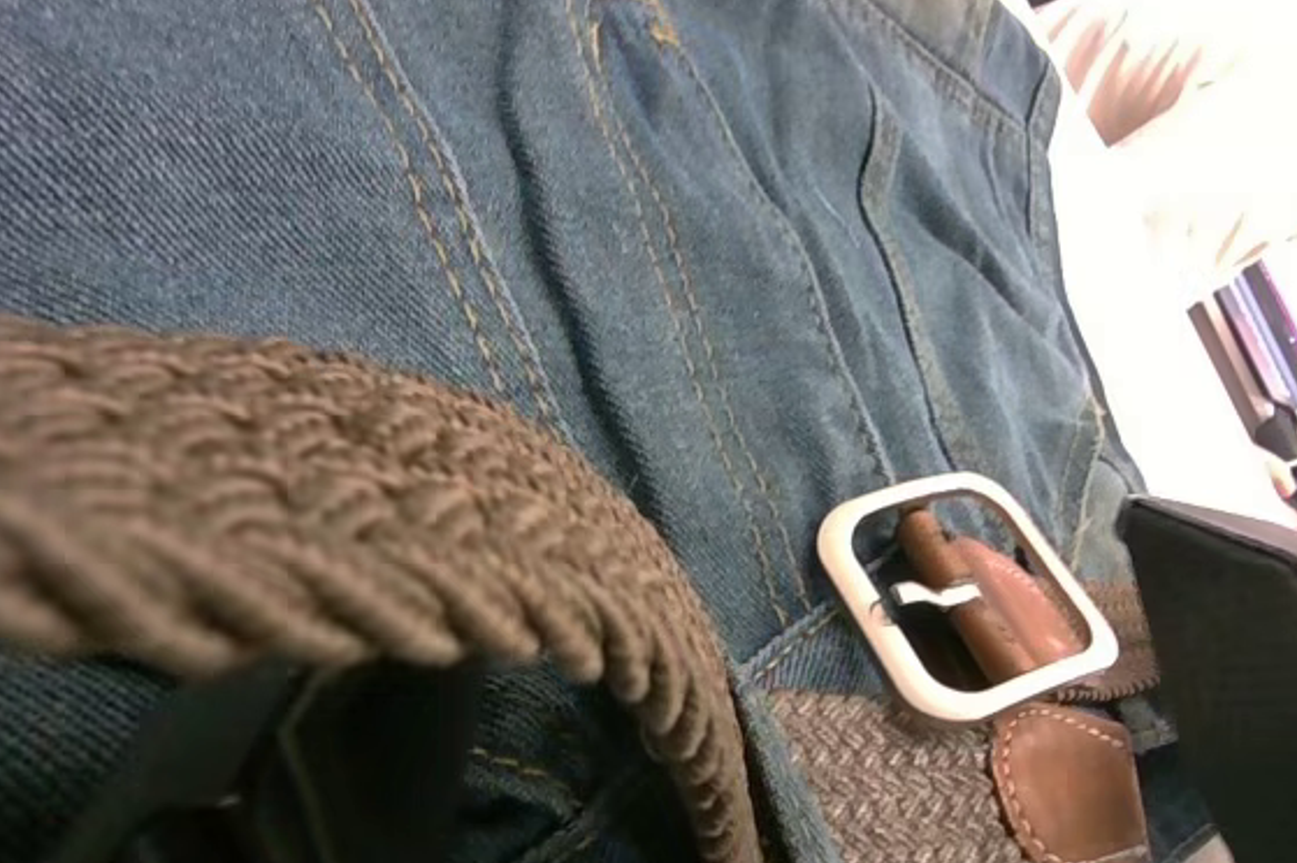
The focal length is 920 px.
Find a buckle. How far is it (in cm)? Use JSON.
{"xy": [922, 690], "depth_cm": 14.0}
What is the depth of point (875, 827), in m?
0.12
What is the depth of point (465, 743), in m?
0.08
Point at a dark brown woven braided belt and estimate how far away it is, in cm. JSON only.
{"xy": [214, 502], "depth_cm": 4.6}
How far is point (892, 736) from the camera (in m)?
0.14
